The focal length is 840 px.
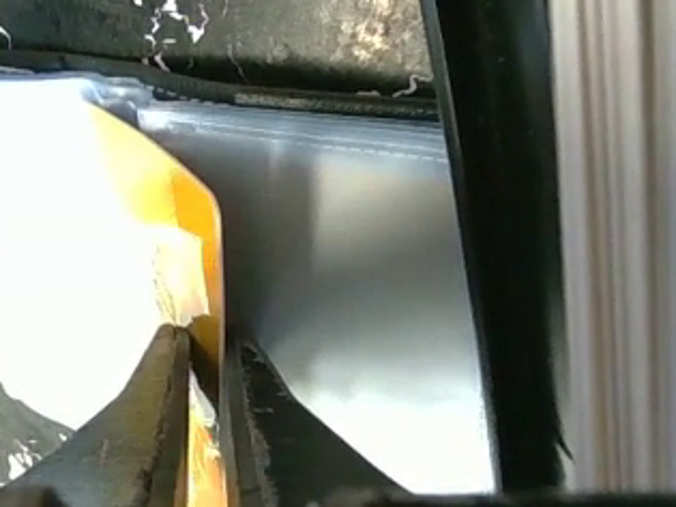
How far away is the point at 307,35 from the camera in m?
0.12

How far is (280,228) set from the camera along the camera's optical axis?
14.6 centimetres

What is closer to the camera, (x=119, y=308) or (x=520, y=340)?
(x=520, y=340)

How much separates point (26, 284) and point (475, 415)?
103mm

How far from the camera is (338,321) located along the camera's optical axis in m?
0.15

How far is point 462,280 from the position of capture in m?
0.13

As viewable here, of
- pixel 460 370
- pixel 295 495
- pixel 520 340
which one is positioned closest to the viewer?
pixel 295 495

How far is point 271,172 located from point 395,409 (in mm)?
50

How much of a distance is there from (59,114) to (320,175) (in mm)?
55

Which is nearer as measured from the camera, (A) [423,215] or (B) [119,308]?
(A) [423,215]

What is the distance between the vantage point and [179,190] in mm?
146

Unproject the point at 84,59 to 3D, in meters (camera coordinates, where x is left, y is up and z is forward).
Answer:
(0.047, 0.036, 0.149)

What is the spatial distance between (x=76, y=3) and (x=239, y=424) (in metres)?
0.09

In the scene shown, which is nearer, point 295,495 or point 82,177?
point 295,495

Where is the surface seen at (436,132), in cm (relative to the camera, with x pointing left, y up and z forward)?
(-1.4, 1.7, 12.1)

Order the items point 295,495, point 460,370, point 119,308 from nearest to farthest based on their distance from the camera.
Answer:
point 295,495
point 460,370
point 119,308

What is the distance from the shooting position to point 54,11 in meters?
0.15

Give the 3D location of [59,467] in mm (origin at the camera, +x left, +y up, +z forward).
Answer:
(28, -22, 82)

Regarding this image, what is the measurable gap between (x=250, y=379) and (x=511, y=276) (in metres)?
0.04

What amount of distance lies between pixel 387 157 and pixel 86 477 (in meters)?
0.07

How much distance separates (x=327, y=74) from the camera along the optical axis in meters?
0.13

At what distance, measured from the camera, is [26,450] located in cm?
24.8

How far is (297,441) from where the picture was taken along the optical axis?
0.09m
